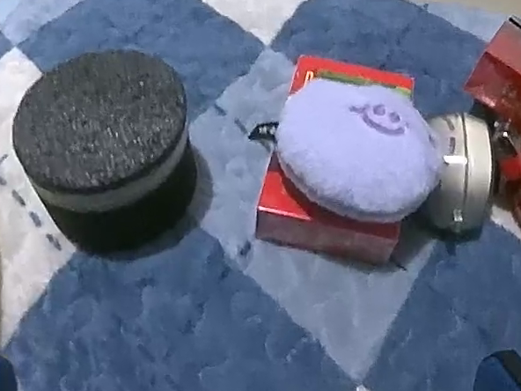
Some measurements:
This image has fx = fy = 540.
would the purple plush at (359, 148) be more than 0.1 meters across
(Y/N) N
